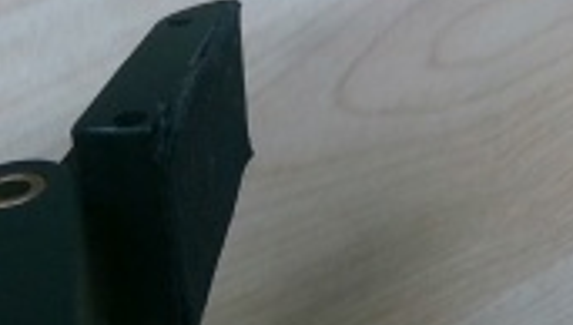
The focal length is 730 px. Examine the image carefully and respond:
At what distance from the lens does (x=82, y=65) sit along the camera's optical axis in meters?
0.15

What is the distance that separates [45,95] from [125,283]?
0.247 ft

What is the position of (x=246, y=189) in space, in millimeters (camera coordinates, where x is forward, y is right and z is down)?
(147, -7, 5)

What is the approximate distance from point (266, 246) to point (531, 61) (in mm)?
69

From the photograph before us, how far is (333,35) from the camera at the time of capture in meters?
0.15

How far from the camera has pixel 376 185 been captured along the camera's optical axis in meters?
0.15

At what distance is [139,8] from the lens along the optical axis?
0.15 m

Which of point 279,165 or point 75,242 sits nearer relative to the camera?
point 75,242

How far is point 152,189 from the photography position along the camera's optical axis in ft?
0.26

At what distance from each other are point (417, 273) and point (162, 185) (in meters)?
0.08

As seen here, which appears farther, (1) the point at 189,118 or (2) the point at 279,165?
(2) the point at 279,165

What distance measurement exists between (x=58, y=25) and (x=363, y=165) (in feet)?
0.22

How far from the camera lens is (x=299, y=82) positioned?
15.1 centimetres

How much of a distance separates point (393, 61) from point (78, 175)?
3.43 inches

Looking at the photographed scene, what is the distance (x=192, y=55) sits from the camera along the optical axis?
92 millimetres

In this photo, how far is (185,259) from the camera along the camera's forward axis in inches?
3.34

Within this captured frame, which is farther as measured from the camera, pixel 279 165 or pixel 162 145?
pixel 279 165

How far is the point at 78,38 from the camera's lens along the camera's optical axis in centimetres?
15.3

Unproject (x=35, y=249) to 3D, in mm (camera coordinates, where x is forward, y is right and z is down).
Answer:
(70, -22, 8)

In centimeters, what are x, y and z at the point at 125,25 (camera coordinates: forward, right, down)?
(15.3, -3.3, -2.9)

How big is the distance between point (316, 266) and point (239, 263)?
0.01m
